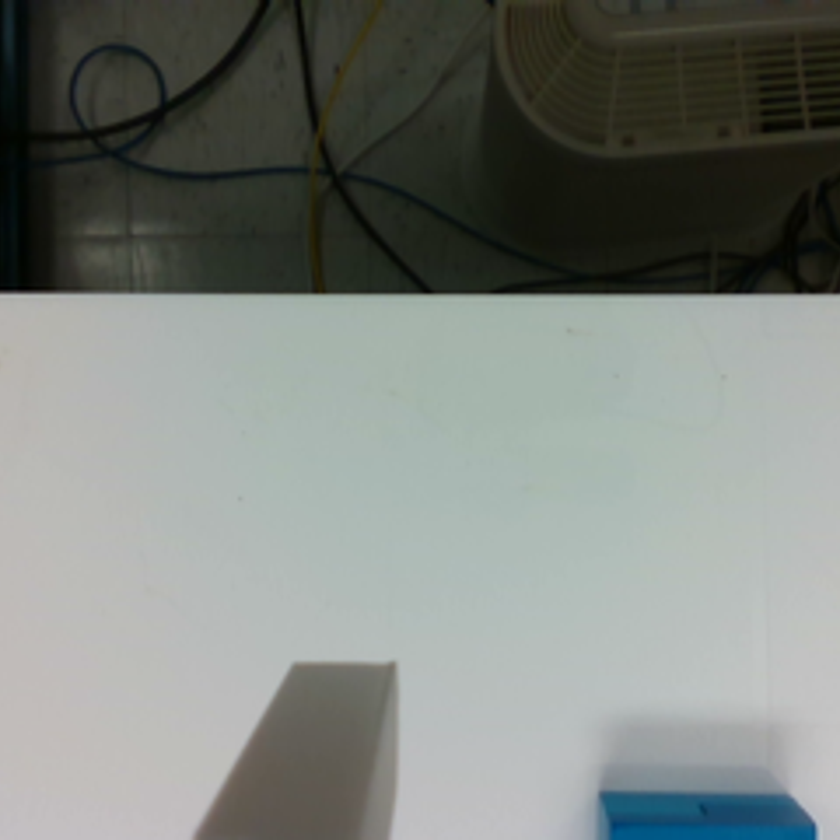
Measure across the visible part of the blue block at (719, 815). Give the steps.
Real size ≈ 7.3 cm
Endpoints: (603, 815), (806, 815)
Size in the image = 806 − 603 = 203 px
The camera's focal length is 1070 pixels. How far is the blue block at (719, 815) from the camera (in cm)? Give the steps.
Depth = focal length × real size ÷ size in the image = 1070 × 7.3 ÷ 203 = 38.5 cm
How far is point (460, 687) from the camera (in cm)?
40.4
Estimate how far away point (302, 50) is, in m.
1.300
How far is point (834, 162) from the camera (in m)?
0.987
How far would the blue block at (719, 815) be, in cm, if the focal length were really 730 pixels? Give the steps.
Depth = focal length × real size ÷ size in the image = 730 × 7.3 ÷ 203 = 26.3 cm
